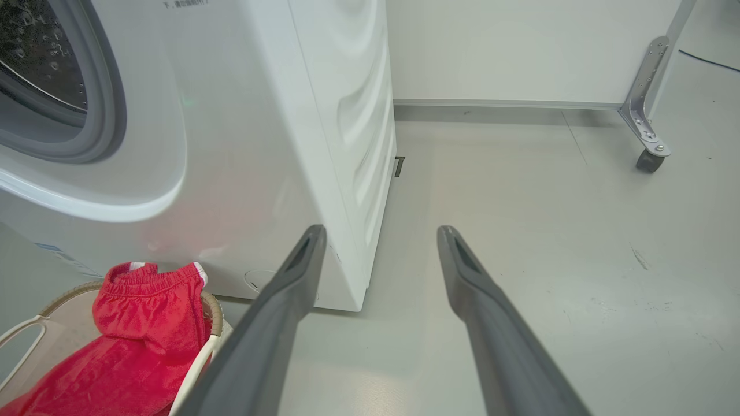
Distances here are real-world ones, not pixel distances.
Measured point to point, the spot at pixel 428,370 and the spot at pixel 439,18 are sixty-seven centimetres apart.
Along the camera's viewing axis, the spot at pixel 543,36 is fifty-nine centimetres out.
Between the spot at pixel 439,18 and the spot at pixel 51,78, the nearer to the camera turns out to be the spot at pixel 51,78.
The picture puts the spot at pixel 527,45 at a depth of sixty-one centimetres.
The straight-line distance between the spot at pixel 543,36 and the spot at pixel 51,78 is seventy-eight centimetres.
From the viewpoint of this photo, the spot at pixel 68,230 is thirty-eight centimetres away.
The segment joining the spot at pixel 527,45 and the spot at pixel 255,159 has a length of sixty-six centimetres.
